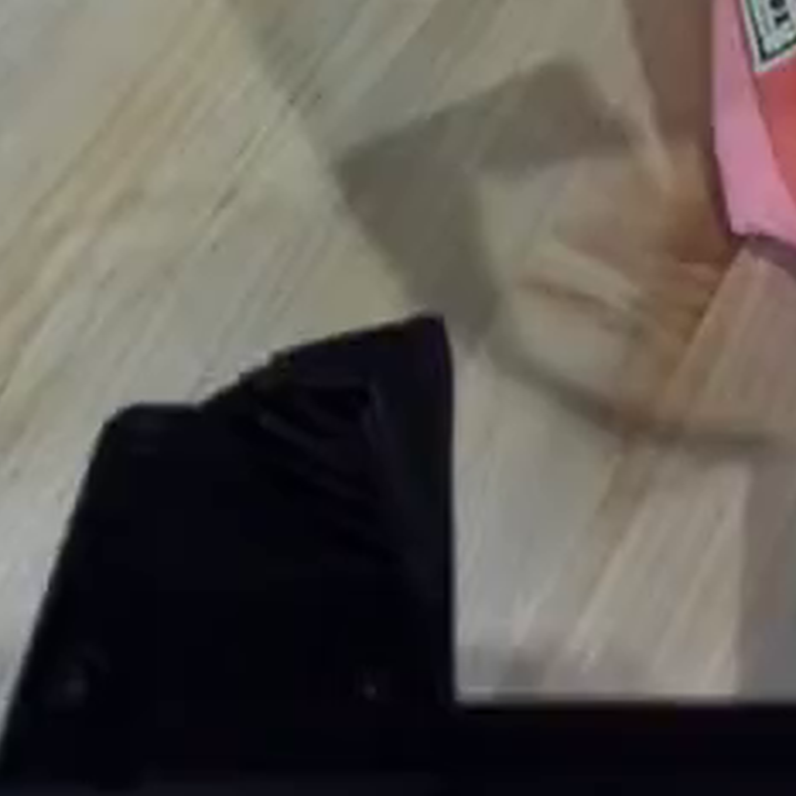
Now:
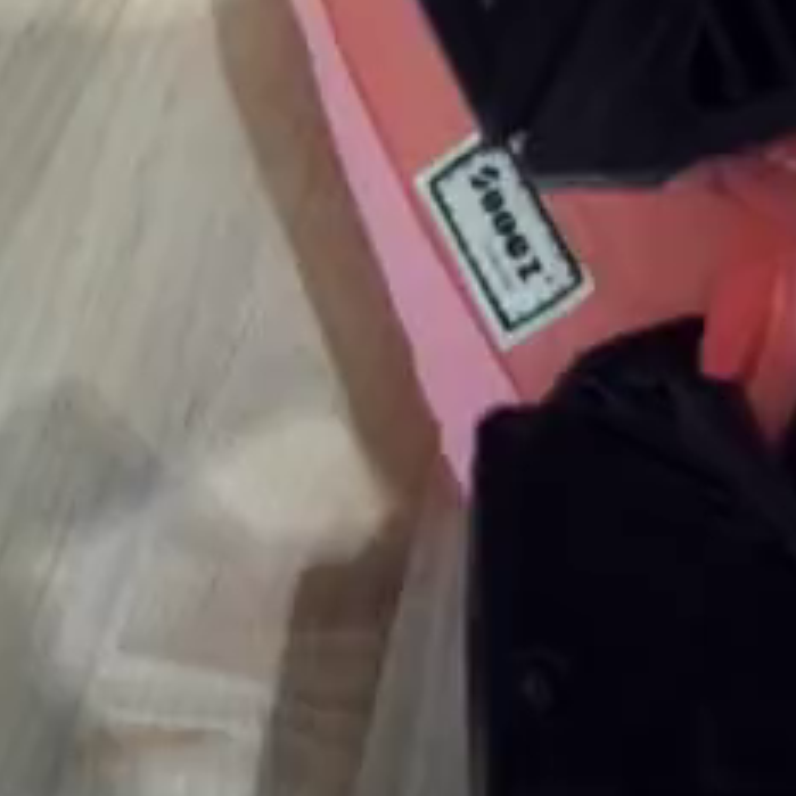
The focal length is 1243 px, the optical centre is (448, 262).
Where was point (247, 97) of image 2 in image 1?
out of view
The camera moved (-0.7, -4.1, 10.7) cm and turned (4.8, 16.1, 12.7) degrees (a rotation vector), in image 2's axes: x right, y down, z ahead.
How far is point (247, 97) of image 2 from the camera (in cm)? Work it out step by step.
Same point in image 1: out of view, so can't triangulate
Depth by eye ~ 27.3 cm
